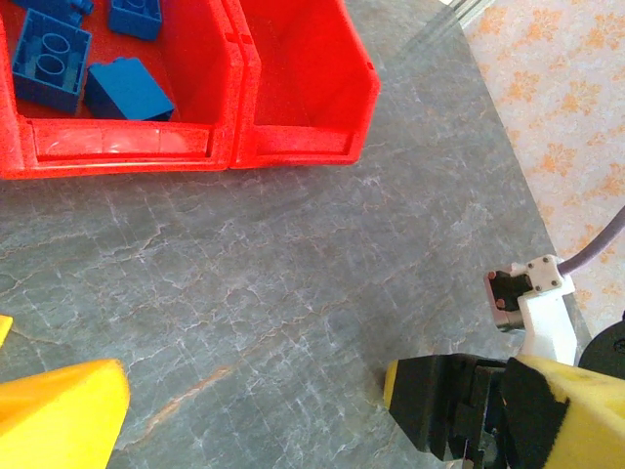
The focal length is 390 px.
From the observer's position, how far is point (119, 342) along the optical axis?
8.06 inches

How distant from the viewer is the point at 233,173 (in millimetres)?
286

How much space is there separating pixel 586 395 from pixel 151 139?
214 mm

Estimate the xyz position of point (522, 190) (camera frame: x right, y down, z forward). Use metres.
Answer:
(0.324, -0.068, 0.574)

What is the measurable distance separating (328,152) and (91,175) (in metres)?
0.17

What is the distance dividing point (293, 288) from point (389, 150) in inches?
8.17

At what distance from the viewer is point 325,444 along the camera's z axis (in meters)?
0.25

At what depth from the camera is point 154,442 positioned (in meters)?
0.20

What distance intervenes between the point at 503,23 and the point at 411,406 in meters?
0.70

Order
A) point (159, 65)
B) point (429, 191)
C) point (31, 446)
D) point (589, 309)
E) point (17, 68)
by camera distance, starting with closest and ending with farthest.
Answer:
1. point (31, 446)
2. point (17, 68)
3. point (159, 65)
4. point (429, 191)
5. point (589, 309)

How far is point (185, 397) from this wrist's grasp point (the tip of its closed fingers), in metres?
0.15

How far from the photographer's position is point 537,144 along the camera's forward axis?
0.62m

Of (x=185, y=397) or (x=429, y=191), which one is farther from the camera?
(x=429, y=191)

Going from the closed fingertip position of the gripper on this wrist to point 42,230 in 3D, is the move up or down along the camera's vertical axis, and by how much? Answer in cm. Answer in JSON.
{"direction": "up", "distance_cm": 3.8}

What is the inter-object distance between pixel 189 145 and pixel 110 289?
0.308ft

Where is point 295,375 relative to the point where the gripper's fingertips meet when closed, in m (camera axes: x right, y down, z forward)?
(-0.009, 0.059, 0.163)

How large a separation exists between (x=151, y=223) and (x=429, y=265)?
261mm

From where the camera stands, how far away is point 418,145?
449mm

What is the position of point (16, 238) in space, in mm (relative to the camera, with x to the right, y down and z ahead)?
(-149, 2, 195)

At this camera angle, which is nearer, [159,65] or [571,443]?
[571,443]

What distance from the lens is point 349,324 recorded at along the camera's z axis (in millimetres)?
297

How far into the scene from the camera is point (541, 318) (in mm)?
219

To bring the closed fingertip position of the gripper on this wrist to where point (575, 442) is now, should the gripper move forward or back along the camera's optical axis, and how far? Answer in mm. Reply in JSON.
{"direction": "back", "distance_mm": 25}

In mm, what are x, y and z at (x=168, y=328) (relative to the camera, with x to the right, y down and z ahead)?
(-81, 54, 221)

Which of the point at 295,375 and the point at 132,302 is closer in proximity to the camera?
the point at 132,302

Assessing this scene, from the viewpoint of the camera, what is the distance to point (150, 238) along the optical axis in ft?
0.77

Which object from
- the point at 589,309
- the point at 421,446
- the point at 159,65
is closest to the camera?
the point at 421,446
